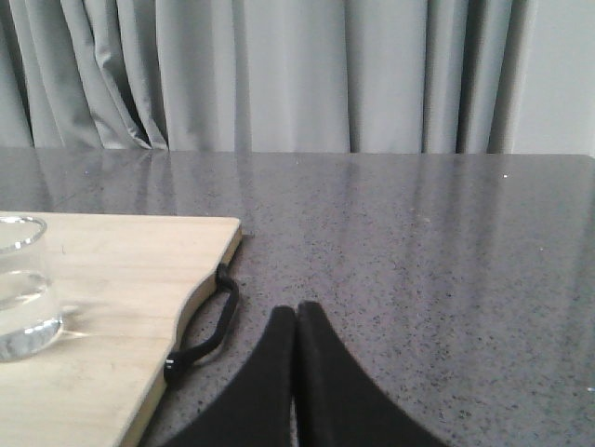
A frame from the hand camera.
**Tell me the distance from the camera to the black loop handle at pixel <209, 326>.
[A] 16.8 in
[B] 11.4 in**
[B]

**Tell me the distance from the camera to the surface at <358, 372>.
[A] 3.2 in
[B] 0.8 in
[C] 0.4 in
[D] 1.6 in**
[A]

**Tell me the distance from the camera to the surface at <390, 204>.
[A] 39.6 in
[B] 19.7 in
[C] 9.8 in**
[B]

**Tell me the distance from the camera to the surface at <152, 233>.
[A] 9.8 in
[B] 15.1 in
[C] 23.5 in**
[B]

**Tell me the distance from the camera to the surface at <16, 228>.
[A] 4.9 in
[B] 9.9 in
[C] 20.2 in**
[B]

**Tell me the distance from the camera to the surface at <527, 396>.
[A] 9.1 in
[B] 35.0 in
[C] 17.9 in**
[A]

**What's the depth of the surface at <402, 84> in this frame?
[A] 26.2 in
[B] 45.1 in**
[A]

